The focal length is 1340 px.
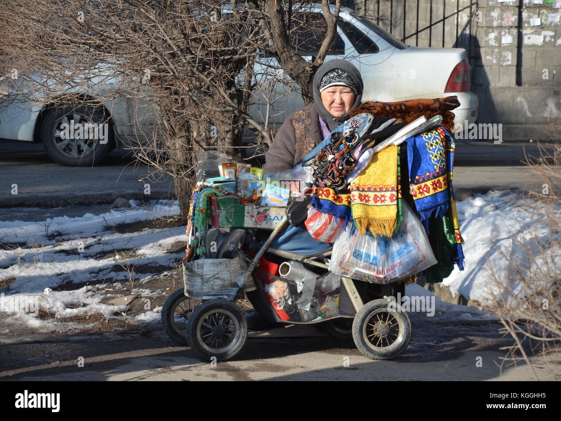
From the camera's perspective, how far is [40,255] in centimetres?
1191

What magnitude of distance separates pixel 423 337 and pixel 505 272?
193 centimetres

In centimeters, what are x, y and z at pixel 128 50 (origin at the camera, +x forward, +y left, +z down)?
(1048, 119, -125)

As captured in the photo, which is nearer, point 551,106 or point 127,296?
point 127,296

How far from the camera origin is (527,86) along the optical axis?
83.7ft

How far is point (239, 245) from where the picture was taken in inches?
307

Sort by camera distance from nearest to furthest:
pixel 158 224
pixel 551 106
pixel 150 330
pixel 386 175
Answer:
pixel 386 175 → pixel 150 330 → pixel 158 224 → pixel 551 106

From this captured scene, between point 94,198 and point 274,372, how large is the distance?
8290 mm

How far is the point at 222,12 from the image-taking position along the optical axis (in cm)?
1041

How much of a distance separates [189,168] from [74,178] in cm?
519

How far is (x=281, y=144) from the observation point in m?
8.52

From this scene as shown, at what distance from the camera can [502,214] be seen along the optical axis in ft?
40.0

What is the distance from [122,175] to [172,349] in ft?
31.1

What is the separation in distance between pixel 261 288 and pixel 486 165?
11580 millimetres

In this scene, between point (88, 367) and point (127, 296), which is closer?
point (88, 367)

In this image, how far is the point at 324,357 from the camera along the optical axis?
26.1ft

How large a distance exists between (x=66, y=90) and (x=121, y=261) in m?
1.56

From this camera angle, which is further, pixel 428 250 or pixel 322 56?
pixel 322 56

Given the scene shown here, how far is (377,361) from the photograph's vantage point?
7.77m

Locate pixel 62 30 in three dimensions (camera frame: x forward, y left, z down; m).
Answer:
(11.10, 1.80, -1.49)

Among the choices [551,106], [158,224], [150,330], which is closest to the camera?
[150,330]

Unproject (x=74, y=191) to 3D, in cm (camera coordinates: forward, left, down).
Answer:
(1561, 239, -22)

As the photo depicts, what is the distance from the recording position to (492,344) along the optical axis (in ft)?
28.0
